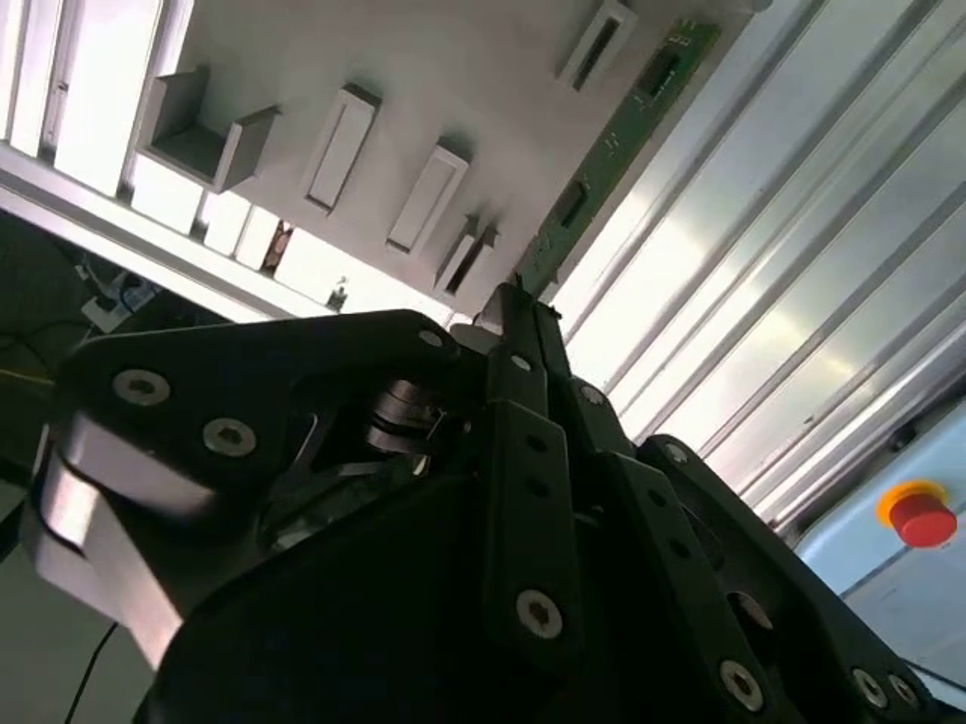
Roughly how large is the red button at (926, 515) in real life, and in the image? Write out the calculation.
Real size ≈ 2.9 cm
Edge pixels: (902, 540), (941, 501)
Size in pixels = √((941 - 902)² + (540 - 501)²) = 55 px
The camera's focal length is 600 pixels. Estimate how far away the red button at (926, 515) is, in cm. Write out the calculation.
Distance from the camera = focal length · real size / size in pixels = 600 · 2.9 / 55 = 31.6 cm
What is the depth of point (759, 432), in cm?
36.1
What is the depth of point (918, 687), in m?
0.086
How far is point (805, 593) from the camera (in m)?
0.094
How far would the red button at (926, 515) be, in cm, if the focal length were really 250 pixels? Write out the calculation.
Distance from the camera = focal length · real size / size in pixels = 250 · 2.9 / 55 = 13.2 cm
